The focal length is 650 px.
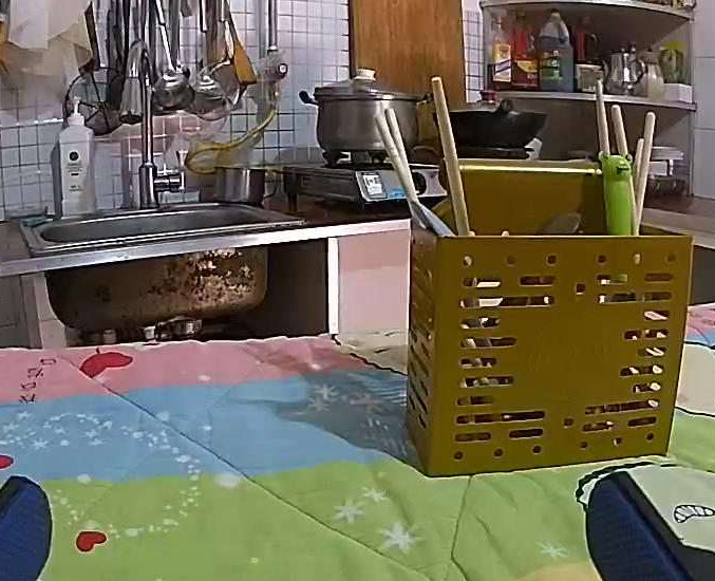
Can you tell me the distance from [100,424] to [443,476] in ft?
0.684

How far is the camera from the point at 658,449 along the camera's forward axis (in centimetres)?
35.4

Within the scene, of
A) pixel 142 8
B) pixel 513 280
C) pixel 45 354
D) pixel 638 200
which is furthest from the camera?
pixel 142 8

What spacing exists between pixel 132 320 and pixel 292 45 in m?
0.969

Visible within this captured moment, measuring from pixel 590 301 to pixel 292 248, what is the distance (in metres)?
1.022

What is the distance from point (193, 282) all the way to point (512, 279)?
37.28 inches

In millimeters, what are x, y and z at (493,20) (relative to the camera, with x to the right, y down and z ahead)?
(481, -932, 2098)

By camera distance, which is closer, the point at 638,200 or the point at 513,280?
the point at 513,280

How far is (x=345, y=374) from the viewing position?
0.459 m

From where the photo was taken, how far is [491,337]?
0.328 metres

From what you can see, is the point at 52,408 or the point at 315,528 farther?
the point at 52,408

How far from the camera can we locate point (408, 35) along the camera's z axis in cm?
191.6

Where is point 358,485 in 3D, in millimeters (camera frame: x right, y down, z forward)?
(1, 99, 324)

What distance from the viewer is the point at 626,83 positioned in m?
1.939

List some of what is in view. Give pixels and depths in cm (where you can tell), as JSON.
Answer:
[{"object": "colourful cartoon quilt", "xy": [210, 516], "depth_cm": 29.2}, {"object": "green-handled utensil", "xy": [617, 193], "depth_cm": 38.0}, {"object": "steel sink", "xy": [156, 229]}, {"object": "mustard-yellow slotted utensil holder", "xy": [548, 352], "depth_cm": 33.3}]

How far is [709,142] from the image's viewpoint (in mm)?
1975

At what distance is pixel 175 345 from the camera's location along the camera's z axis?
505 millimetres

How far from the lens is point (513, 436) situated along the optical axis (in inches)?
13.48
